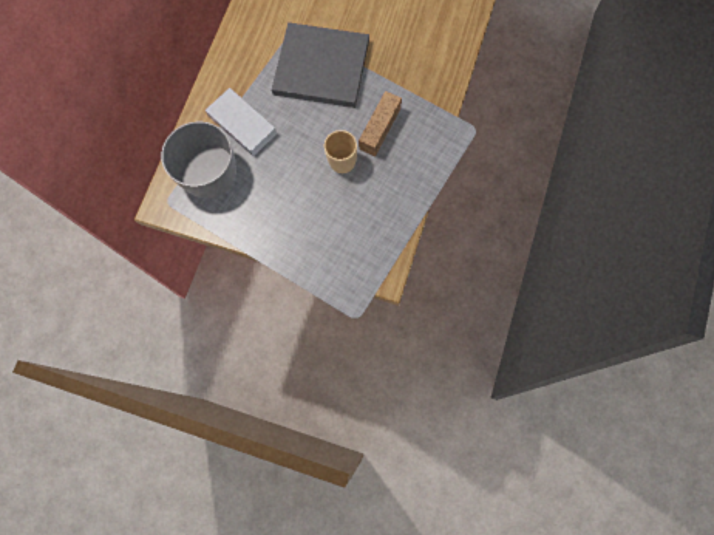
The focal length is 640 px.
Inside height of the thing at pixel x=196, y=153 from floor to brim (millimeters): 75 millimetres
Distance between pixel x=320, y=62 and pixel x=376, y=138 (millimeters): 200 millimetres
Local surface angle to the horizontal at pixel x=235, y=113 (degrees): 0 degrees
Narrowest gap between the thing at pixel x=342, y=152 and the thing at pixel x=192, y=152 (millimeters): 160 millimetres
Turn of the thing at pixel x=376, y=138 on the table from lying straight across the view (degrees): 63 degrees
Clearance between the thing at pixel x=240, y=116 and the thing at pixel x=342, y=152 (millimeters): 109 millimetres
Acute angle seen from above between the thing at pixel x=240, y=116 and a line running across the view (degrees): 43 degrees
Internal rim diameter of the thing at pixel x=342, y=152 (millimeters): 53 millimetres
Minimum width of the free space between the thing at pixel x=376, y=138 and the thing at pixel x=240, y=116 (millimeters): 158 millimetres
